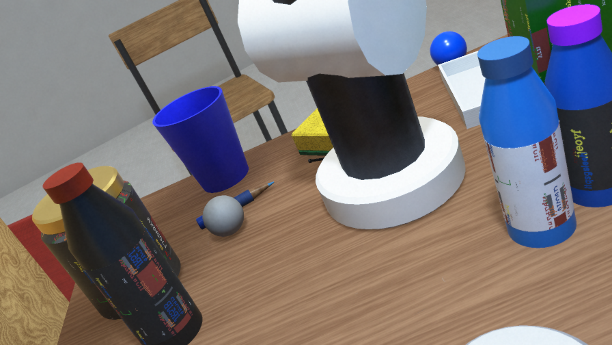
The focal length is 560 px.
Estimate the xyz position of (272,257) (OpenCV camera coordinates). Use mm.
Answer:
(-29, 75, 492)

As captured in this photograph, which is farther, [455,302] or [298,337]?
[298,337]

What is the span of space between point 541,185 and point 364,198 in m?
0.141

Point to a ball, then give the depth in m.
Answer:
(447, 47), 0.645 m

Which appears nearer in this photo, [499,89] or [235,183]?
[499,89]

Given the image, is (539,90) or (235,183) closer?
(539,90)

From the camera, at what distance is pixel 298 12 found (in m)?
0.392

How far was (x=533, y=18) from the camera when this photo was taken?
369 millimetres

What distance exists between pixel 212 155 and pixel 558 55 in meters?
0.365

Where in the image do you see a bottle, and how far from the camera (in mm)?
[123,260], 394 mm

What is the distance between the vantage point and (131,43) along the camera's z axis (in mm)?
2239

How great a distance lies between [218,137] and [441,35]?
0.940ft

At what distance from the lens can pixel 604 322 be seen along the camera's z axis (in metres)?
0.321

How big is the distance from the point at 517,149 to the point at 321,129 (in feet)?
0.924

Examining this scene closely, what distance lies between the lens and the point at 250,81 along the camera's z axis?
2.341 meters

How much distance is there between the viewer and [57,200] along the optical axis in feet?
1.236

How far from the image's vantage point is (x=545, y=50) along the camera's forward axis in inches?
14.99

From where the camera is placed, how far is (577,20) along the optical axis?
1.115 ft

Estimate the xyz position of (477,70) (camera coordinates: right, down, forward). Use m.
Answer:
(0.195, -0.116, 0.635)
